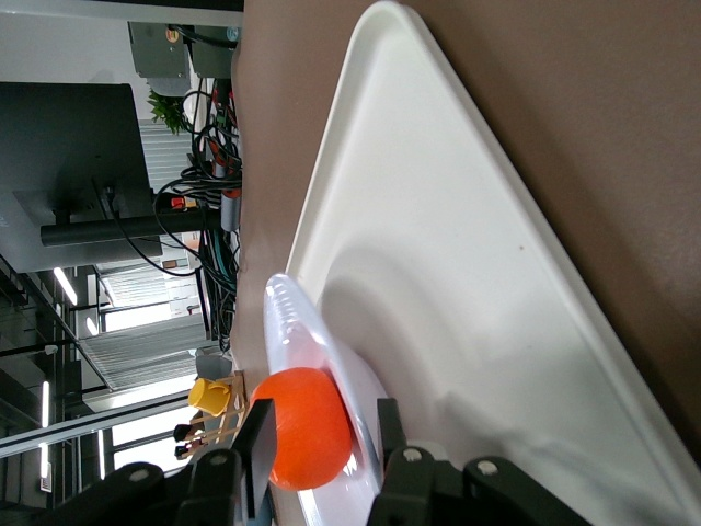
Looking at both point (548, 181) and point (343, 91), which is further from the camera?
point (343, 91)

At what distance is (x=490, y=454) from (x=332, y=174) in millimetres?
167

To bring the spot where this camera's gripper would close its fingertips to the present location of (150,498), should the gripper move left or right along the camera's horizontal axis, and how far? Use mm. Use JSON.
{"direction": "left", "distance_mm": 39}

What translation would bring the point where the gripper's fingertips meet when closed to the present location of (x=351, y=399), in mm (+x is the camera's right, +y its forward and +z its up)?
(10, 9, 5)

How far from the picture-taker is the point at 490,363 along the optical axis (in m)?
0.15

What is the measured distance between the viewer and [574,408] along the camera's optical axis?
4.52 inches

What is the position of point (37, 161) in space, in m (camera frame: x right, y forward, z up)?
(-0.536, 0.713, 0.175)

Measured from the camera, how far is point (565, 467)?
12.1 centimetres

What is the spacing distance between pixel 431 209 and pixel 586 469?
0.10m

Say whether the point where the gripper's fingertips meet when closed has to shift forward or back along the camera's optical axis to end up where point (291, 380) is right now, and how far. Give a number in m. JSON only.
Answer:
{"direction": "forward", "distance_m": 0.050}

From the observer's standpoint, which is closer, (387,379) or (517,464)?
(517,464)

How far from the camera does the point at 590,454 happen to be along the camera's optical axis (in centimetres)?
11.2

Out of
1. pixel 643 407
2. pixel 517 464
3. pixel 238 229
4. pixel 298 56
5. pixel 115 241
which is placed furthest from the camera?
pixel 115 241

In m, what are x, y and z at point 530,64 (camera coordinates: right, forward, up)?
(0.049, 0.116, 0.055)

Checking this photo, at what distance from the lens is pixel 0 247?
33.10 inches

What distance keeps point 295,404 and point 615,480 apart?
134 mm

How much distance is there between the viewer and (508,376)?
0.14 m

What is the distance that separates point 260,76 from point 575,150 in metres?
0.36

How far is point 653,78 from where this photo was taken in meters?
0.09

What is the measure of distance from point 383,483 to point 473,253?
0.08 m

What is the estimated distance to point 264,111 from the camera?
1.322 ft

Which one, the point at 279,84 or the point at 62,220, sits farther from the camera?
the point at 62,220

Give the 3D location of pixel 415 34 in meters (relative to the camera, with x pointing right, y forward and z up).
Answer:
(0.021, 0.144, 0.079)

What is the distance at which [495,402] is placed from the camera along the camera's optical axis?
0.15 metres

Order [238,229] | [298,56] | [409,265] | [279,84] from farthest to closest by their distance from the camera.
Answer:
[238,229], [279,84], [298,56], [409,265]

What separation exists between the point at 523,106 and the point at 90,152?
2.637 feet

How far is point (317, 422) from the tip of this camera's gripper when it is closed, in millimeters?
38
